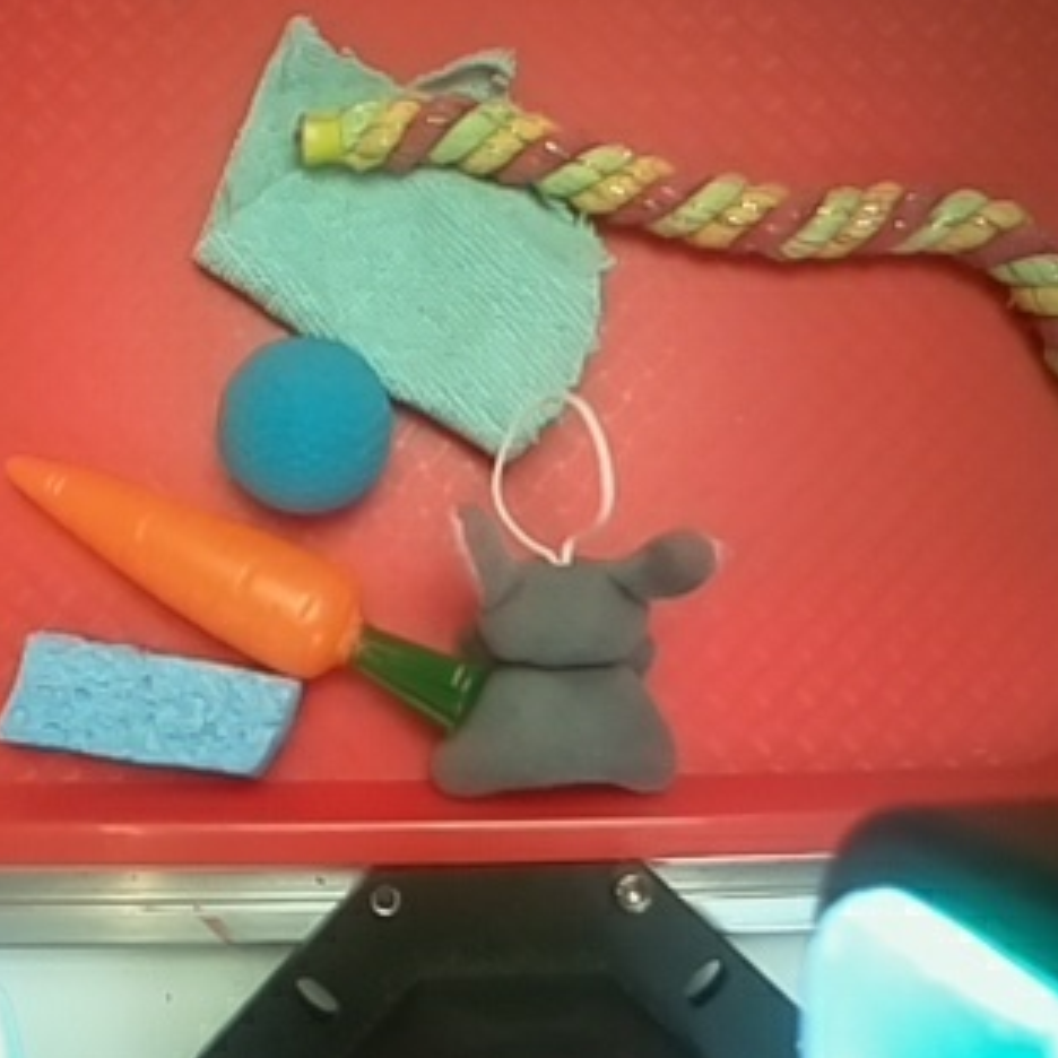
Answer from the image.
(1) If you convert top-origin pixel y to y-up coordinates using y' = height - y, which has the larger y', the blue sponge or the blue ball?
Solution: the blue ball
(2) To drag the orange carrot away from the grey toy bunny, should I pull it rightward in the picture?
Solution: no
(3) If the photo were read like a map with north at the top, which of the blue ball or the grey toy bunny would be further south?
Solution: the grey toy bunny
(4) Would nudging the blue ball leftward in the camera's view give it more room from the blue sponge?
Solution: no
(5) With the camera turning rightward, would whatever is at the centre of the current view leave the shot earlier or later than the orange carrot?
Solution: later
